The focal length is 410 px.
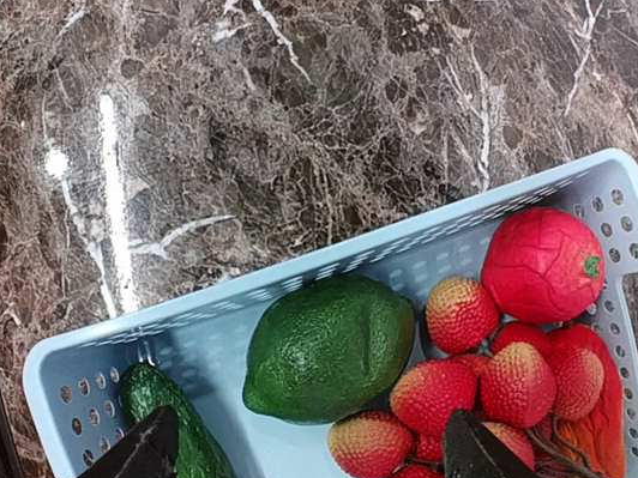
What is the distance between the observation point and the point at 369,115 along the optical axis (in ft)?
0.796

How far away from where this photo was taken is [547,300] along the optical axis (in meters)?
0.174

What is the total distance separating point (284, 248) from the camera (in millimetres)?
228

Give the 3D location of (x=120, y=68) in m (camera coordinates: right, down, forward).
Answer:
(-0.133, -0.113, 0.236)

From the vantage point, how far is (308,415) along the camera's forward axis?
16.0cm

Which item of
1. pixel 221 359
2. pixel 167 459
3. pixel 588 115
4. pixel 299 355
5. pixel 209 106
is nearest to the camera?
pixel 167 459

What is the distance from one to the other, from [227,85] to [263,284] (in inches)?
6.03

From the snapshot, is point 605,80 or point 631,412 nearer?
point 631,412

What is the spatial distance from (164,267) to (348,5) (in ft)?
0.695

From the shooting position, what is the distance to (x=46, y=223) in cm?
21.9

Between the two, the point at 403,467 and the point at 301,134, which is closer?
the point at 403,467

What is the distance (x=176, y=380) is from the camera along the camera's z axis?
21.0 cm

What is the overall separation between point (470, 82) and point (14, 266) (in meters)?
0.325

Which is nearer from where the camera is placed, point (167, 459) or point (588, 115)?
point (167, 459)

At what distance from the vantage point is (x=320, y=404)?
158 millimetres

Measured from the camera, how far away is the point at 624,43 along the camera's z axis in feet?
0.896

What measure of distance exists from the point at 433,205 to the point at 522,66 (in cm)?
13.5

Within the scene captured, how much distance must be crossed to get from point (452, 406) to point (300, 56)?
218mm

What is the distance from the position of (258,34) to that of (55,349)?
22.0cm

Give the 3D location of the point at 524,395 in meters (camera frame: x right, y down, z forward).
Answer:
(0.087, 0.067, 0.150)

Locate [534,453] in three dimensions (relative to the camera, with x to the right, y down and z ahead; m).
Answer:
(0.105, 0.105, 0.163)

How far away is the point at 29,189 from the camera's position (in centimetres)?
22.0

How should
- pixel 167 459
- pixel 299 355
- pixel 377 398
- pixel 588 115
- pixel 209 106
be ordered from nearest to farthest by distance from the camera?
pixel 167 459 → pixel 299 355 → pixel 377 398 → pixel 209 106 → pixel 588 115
